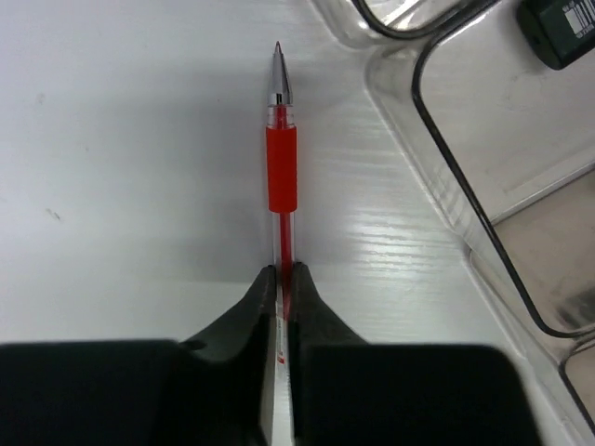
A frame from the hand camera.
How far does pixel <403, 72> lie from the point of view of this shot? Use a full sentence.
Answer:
Pixel <403, 72> lies at roughly 12 cm from the camera.
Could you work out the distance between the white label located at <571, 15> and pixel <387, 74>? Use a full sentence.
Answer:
The actual distance between the white label located at <571, 15> and pixel <387, 74> is close to 5 cm.
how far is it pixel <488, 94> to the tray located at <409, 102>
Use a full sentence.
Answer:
Pixel <488, 94> and the tray located at <409, 102> sit about 3 cm from each other.
